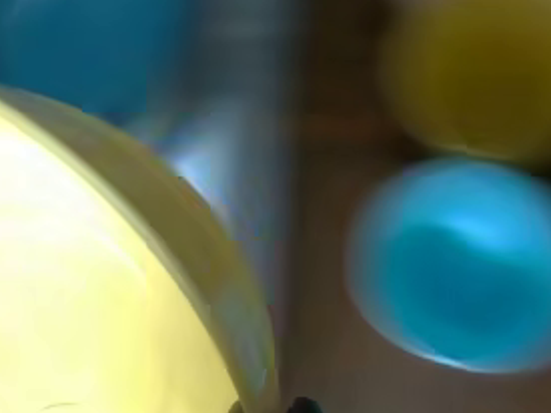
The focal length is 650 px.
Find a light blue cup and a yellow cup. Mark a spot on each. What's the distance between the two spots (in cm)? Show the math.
Light blue cup: at (477, 289), depth ≈ 25.6 cm
Yellow cup: at (489, 55), depth ≈ 25.8 cm
Gap across the image ≈ 9.3 cm
Depth gap = 25.8 - 25.6 = 0.2 cm
Straight-line distance = sqrt(gap across the image^2 + depth gap^2) = sqrt(9.3^2 + 0.2^2) = 9.3 cm
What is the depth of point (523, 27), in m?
0.255
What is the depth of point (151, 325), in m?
0.131
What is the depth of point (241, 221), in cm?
35.1
